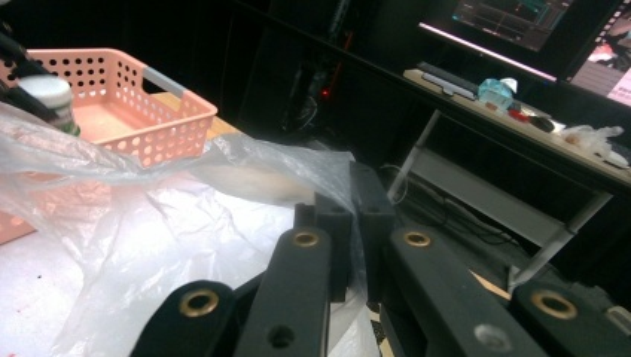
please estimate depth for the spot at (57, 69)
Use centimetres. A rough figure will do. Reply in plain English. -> That's 42 cm.
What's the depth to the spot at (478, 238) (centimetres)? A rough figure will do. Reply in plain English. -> Looks like 184 cm.
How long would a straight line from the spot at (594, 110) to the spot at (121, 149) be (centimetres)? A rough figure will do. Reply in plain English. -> Just about 173 cm.
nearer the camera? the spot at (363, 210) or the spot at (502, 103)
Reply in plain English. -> The spot at (363, 210) is in front.
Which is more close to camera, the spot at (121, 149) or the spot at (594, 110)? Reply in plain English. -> The spot at (121, 149) is nearer.
